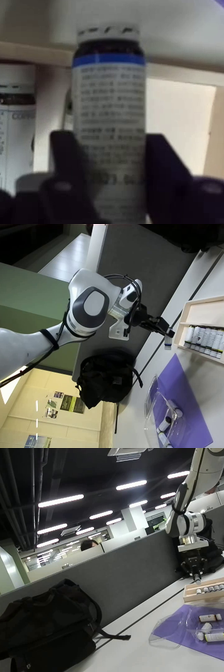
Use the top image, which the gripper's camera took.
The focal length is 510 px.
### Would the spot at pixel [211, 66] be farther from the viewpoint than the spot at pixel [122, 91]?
Yep.

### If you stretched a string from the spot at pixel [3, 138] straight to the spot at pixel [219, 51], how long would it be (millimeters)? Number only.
127

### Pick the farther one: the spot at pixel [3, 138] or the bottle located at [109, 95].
spot at pixel [3, 138]

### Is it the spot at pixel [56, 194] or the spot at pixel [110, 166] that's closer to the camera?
spot at pixel [56, 194]

